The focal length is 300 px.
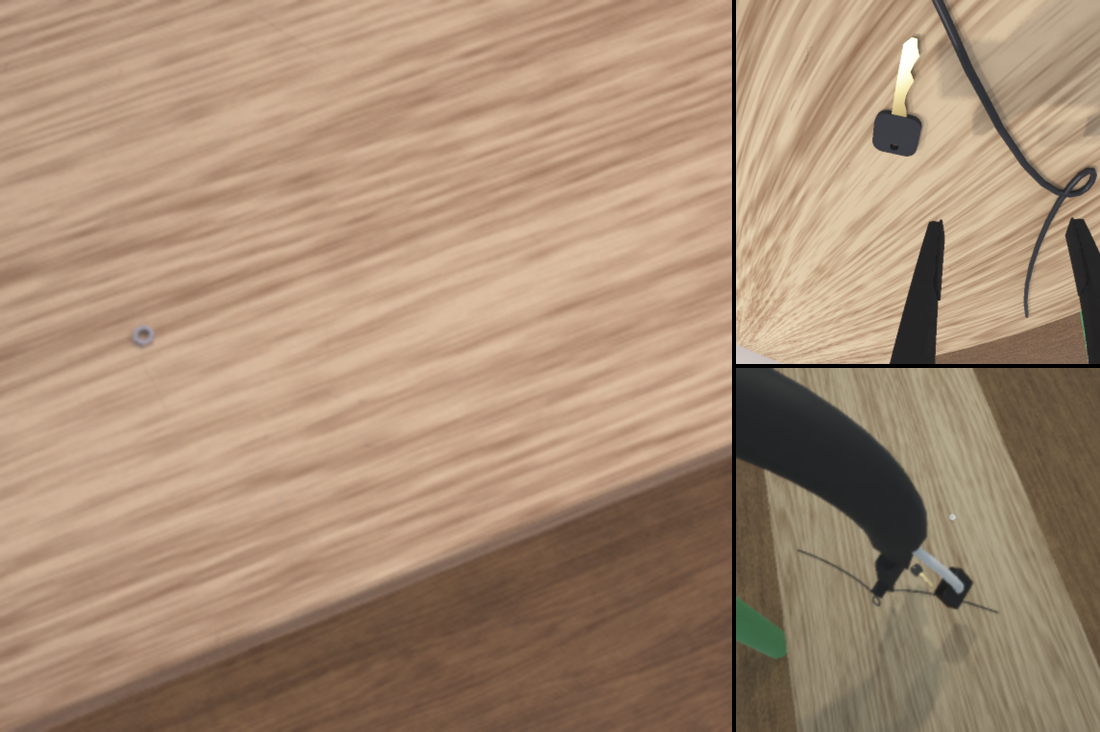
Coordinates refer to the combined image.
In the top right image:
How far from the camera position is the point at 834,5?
0.10 metres

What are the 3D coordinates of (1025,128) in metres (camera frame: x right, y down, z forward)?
(0.045, -0.023, 0.120)

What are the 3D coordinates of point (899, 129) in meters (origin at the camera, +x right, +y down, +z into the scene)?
(-0.008, -0.022, 0.127)

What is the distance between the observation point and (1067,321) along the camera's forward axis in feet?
6.56

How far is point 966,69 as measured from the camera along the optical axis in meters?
0.10

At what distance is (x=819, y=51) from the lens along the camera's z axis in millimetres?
109

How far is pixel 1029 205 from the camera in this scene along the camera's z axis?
0.500ft

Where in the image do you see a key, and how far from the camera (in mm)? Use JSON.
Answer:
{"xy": [899, 118], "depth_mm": 123}

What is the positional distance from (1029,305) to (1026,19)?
9.24 inches

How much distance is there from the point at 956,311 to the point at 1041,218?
147 mm

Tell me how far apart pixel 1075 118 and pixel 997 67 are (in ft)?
0.13

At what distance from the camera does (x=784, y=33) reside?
0.10 meters

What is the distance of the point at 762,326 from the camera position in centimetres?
43.1

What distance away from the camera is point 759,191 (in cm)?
17.6
